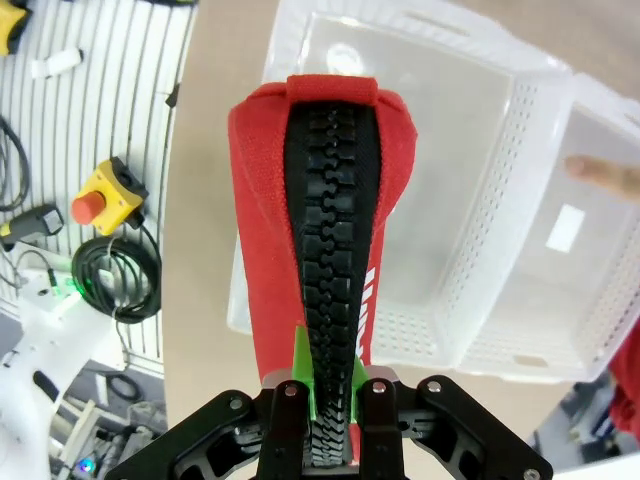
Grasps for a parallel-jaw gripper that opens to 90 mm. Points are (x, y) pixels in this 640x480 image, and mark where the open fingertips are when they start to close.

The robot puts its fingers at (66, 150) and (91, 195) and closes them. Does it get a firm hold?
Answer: No

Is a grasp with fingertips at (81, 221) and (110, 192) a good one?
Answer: Yes

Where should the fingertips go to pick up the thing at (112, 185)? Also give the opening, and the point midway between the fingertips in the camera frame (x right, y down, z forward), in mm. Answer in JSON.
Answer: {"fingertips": [[74, 191], [113, 241]], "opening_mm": 90, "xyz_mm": [-307, -38, 419]}

